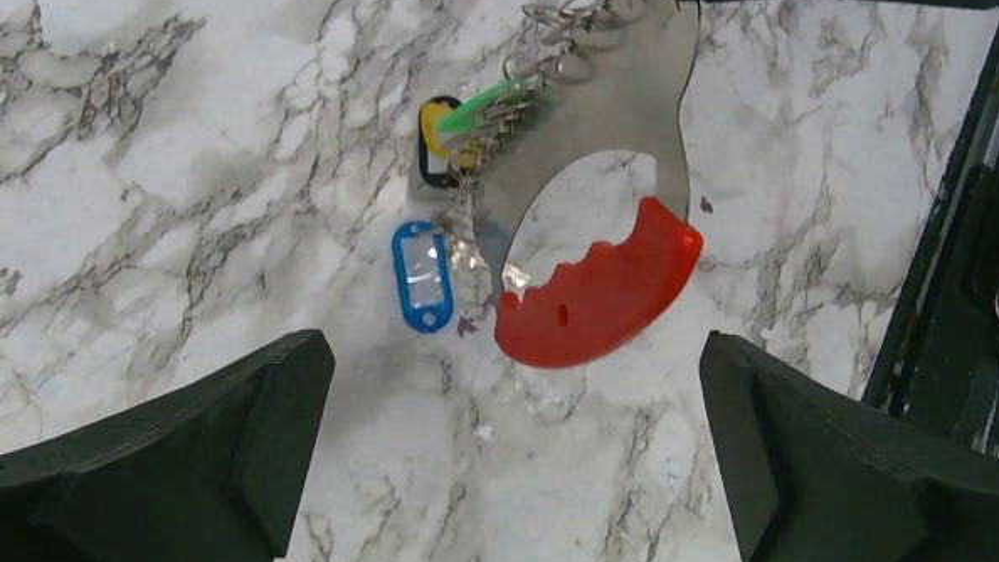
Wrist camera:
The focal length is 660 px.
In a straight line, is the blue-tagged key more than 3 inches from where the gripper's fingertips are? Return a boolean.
True
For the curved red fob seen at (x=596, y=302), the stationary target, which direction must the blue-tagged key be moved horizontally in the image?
right
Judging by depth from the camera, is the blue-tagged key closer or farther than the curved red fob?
farther
